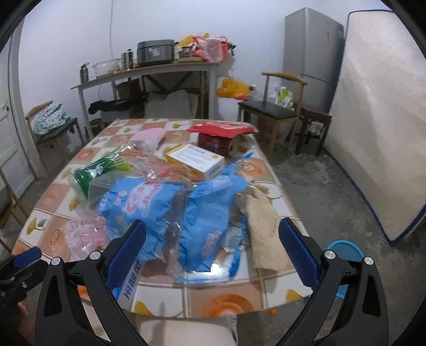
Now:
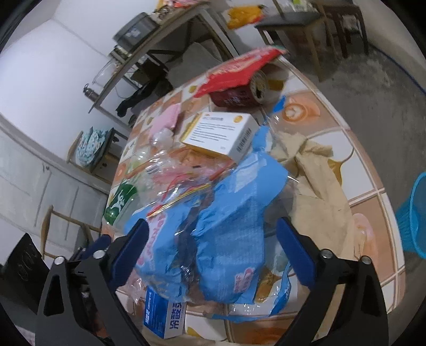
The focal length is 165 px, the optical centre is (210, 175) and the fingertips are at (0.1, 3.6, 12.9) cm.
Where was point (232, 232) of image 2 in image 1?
[213, 203]
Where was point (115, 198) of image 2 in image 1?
[91, 166]
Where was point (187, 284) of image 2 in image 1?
[165, 239]
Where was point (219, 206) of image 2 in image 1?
[207, 188]
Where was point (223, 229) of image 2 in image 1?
[210, 198]
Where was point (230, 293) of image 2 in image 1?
[199, 251]
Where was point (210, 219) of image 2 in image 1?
[201, 192]
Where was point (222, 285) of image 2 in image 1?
[198, 239]
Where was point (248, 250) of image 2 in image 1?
[219, 218]
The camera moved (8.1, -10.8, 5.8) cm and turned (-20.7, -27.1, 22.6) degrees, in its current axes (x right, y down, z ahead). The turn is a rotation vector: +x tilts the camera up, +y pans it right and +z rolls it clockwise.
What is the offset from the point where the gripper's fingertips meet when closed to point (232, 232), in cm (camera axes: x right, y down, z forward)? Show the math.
Same point in image 1: (213, 203)
Lens distortion: small
Without the rotation = (213, 203) rotated by (20.7, 27.1, -22.6) degrees = (297, 122)
Parallax in y = 122 - 232 = -110 px
Pixels from centre = 122 - 175 = -53 px
Depth = (focal length · move down - pixels from centre · move ahead) / parallax = (165 · (-10.8) - (-53) · 5.8) / (-110) = (-1782 - (-307.4)) / (-110) = -1474.6 / (-110) = 13.4 cm
Right of the camera ≈ 1.8 cm
Down from the camera ≈ 4.8 cm
Offset = (right, down, depth) - fingertips = (1.8, 4.8, 13.4) - (0.1, 3.6, 12.9) = (1.7, 1.2, 0.5) cm
Between the fingers? maybe
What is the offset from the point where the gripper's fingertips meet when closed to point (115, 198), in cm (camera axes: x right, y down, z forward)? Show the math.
Same point in image 1: (91, 166)
Lens distortion: too large to triangulate
Estimated depth ≈ 28.1 cm
Right of the camera ≈ -18.8 cm
Down from the camera ≈ 4.5 cm
Offset = (right, down, depth) - fingertips = (-18.8, 4.5, 28.1) - (0.1, 3.6, 12.9) = (-18.9, 0.9, 15.2) cm
Between the fingers? no
